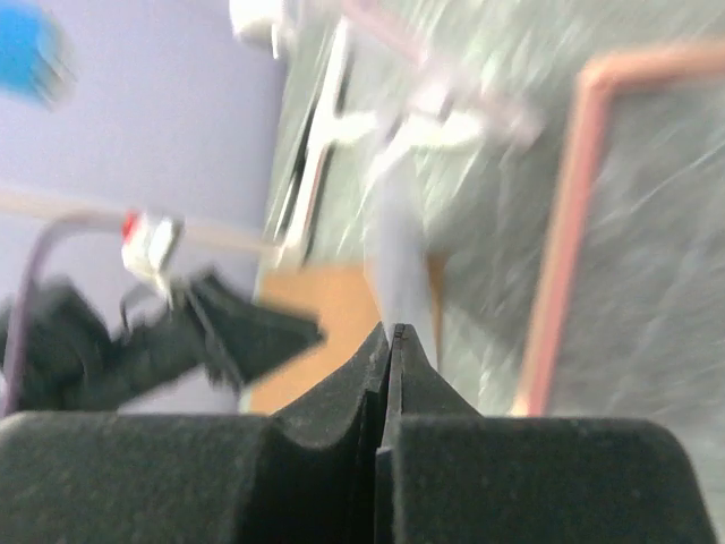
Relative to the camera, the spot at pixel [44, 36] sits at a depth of 0.226 metres.
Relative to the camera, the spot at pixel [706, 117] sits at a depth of 0.368 metres.
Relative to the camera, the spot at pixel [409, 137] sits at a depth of 0.621 metres.
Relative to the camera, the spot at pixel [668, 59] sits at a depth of 0.392 metres.
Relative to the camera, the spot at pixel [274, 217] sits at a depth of 0.852 metres.
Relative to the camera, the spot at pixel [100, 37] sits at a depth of 0.775 metres.
